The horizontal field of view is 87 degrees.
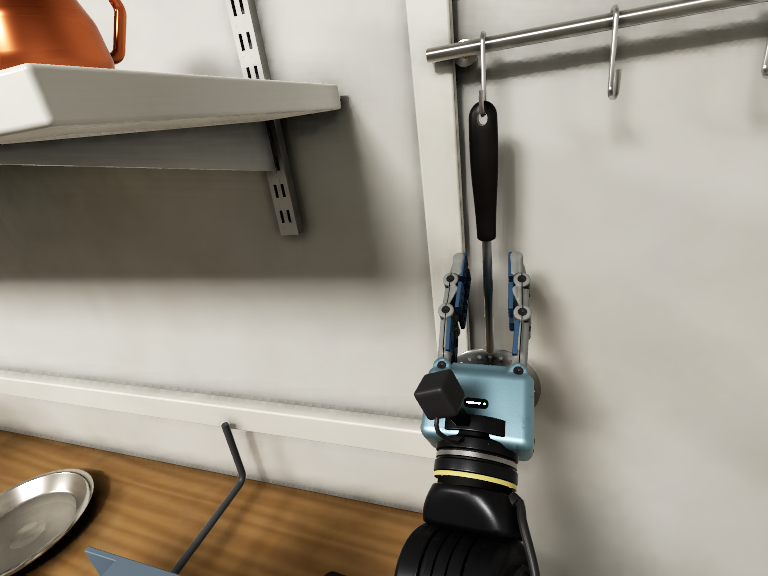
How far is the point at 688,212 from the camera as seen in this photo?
1.259ft

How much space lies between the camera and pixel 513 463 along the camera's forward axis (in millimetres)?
299

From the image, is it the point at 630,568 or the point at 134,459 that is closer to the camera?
the point at 630,568

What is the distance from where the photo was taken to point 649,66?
348 mm

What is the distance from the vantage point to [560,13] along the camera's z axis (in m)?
0.35

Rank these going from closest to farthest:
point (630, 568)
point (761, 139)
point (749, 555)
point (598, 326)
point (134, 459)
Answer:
point (761, 139)
point (598, 326)
point (749, 555)
point (630, 568)
point (134, 459)

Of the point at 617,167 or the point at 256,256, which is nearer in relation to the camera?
the point at 617,167

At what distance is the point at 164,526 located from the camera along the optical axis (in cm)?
71.2

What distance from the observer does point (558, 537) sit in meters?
0.61

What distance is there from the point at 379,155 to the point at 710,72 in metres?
0.30

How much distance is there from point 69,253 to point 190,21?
45.9 cm

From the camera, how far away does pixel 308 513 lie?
0.70m

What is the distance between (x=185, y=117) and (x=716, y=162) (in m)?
0.43

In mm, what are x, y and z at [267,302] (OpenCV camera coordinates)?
(-172, 21, 592)

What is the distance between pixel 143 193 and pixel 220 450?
499mm

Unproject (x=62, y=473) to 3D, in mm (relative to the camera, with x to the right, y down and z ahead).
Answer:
(-661, 382, 826)

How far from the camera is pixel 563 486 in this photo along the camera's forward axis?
0.56 m

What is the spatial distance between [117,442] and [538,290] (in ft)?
3.11

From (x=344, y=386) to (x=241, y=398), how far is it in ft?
0.68

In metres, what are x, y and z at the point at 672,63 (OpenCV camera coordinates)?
(0.246, -0.192, 0.343)

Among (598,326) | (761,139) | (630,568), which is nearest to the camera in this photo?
(761,139)

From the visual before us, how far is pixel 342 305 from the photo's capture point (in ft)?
1.81
